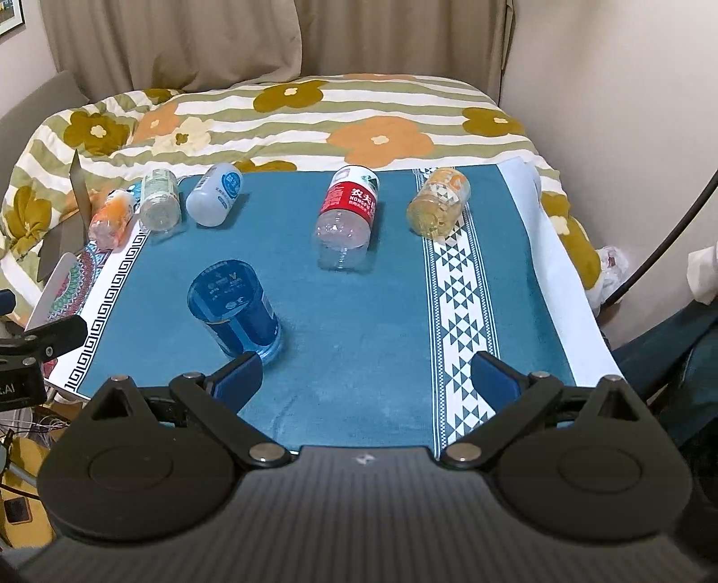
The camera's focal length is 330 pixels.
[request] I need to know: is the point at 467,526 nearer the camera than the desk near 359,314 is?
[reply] yes
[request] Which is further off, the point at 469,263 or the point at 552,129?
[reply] the point at 552,129
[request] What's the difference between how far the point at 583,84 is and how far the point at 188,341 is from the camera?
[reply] about 13.1 in
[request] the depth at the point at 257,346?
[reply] about 11.3 in
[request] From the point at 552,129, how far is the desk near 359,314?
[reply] about 37.9 in
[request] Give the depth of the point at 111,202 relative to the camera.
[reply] about 15.3 in
